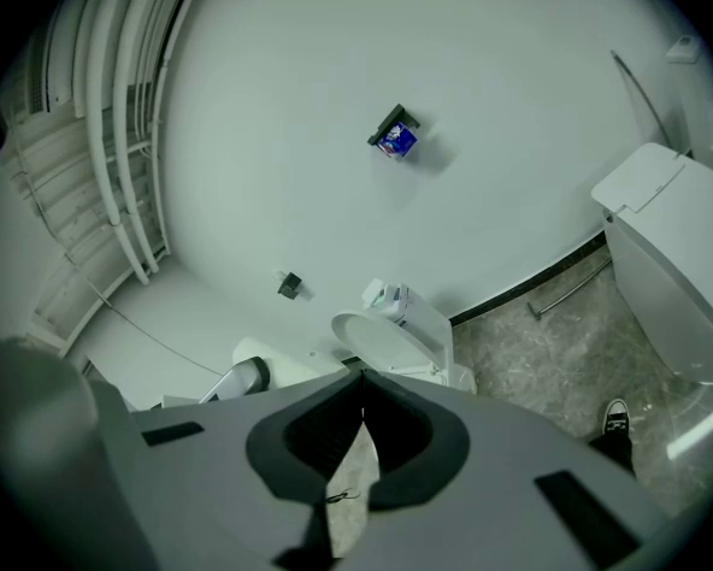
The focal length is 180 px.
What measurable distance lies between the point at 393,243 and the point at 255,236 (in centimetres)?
89.7

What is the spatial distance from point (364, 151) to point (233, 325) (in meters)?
2.122

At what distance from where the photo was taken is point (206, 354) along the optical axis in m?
1.544

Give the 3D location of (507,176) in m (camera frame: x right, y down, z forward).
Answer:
(0.585, -0.423, 0.511)

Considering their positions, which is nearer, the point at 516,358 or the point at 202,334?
the point at 516,358

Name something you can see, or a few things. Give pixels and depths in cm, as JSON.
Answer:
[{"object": "small dark wall fitting", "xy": [290, 286], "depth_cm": 125.5}, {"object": "open toilet", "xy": [378, 337], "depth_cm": 72.3}]

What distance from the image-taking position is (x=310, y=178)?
76.6 cm

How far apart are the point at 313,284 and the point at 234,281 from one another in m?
0.943

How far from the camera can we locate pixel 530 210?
55.2 cm

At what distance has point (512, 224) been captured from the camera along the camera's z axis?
62.4cm

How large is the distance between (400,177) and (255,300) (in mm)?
1686

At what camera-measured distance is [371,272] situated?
1.051 m

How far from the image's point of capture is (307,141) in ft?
2.122

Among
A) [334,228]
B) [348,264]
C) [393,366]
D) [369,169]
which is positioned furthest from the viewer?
[348,264]

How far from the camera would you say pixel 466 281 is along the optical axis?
89.7 cm

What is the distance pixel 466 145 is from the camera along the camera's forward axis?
496 millimetres

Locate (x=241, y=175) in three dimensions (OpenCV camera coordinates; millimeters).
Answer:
(-648, -607, 829)

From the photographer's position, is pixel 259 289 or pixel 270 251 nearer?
pixel 270 251
